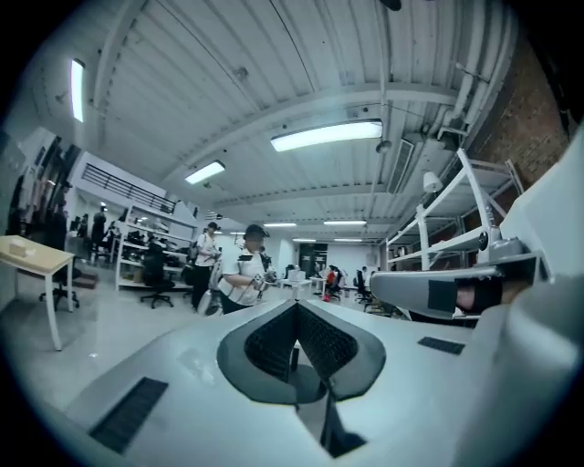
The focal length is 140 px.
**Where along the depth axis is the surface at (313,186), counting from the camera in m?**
Roughly 2.85 m

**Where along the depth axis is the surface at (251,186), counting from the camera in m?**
Roughly 3.11 m

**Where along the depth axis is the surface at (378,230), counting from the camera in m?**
Roughly 4.53 m

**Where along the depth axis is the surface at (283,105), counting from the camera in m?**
Roughly 1.14 m

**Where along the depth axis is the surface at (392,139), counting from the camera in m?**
Roughly 1.38 m

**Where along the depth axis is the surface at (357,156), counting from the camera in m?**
Roughly 1.85 m

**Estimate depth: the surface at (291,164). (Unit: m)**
Roughly 2.25 m

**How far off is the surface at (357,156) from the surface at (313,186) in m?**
Roughly 1.16 m

